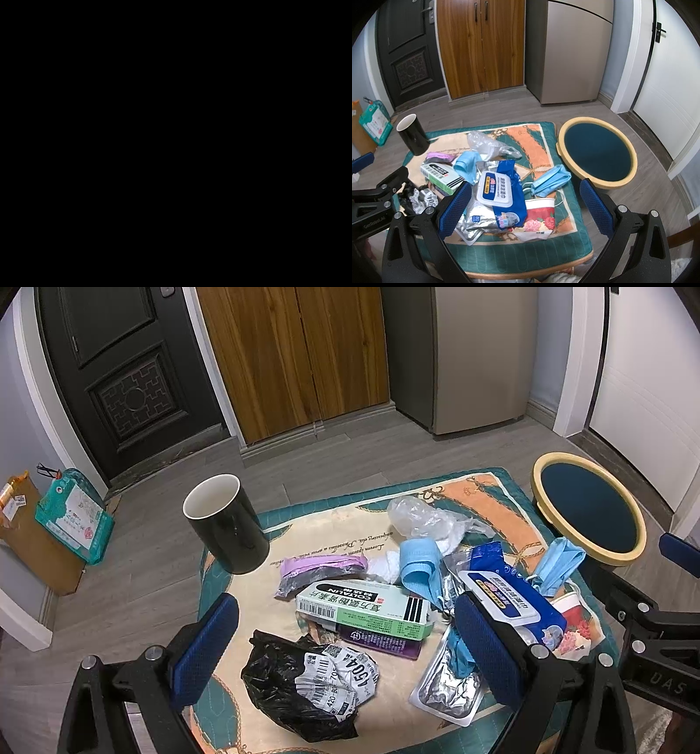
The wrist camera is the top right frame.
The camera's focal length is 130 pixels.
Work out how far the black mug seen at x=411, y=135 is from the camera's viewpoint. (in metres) About 0.285m
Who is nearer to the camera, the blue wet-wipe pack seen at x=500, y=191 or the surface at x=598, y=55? The blue wet-wipe pack seen at x=500, y=191
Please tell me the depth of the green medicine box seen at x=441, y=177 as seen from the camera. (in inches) About 9.4in
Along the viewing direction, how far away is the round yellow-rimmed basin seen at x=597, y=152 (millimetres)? About 350mm
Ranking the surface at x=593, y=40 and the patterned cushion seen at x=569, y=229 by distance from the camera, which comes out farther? The surface at x=593, y=40
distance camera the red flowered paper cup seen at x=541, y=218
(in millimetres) About 207mm
